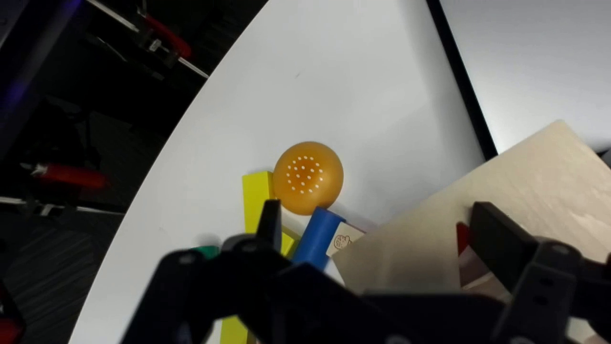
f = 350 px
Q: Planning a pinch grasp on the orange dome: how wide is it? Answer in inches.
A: Approximately 2.6 in.
